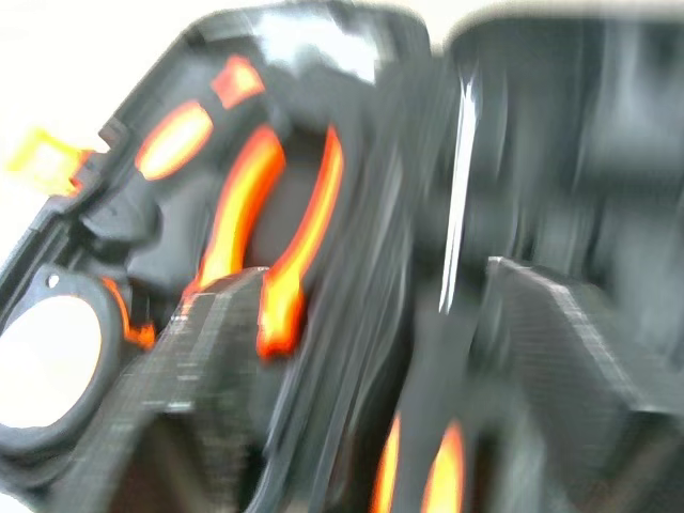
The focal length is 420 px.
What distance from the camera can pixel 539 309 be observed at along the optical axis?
0.08 metres

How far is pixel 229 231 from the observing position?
0.17m

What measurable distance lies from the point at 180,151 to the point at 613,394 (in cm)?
18.9

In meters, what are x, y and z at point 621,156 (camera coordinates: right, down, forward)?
(0.104, -0.038, 0.155)

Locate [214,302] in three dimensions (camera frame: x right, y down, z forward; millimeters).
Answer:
(-23, 8, 74)

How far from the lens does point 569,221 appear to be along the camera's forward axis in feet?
0.48

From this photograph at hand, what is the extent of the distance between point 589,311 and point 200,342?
0.208 feet

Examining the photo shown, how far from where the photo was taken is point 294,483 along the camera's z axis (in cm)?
11.4

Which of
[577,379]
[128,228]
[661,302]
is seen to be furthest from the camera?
[128,228]

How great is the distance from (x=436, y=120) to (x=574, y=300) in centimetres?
12.0

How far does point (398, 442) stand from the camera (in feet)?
0.39

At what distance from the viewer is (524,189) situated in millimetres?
155

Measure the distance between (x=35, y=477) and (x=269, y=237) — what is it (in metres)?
0.11

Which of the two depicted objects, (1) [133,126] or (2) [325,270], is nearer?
(2) [325,270]

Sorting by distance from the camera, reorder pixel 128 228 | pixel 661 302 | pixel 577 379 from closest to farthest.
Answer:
pixel 577 379, pixel 661 302, pixel 128 228

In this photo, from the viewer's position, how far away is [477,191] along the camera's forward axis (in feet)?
0.51

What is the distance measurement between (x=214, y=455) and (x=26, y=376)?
12.5 cm

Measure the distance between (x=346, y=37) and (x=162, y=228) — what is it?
128 mm

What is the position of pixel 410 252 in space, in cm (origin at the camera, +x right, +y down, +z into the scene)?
(2.3, -0.2, 14.6)

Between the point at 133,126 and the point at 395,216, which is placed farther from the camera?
the point at 133,126

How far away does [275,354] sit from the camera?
5.34 inches

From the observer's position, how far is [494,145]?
0.17m

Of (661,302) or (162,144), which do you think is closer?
(661,302)
